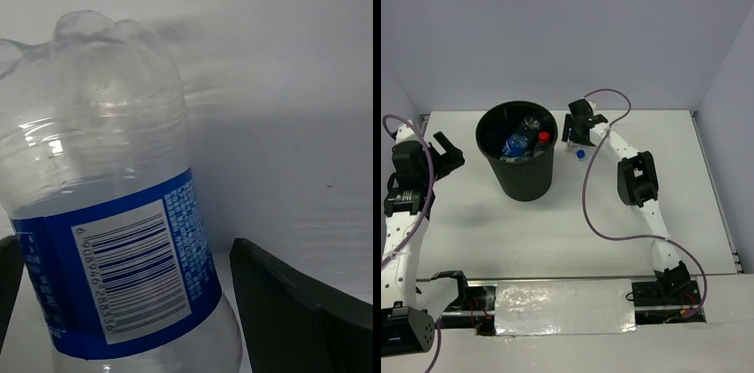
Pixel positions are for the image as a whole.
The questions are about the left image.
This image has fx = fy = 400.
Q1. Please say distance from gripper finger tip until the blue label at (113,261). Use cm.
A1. 4.2

